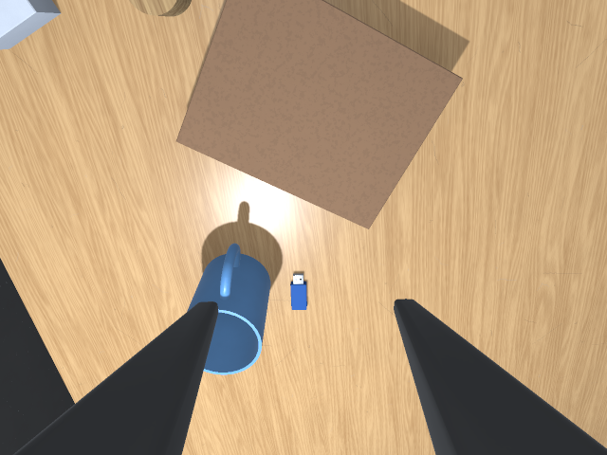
Prompt: distance camera the box at pixel [314, 103]
Response: around 35.2cm

Prompt: depth from camera for the USB stick at pixel [299, 292]
Response: around 48.0cm

Prompt: Which is nearer to the camera, would you say: the spot at pixel [314, 100] or the spot at pixel [275, 420]?
Response: the spot at pixel [314, 100]

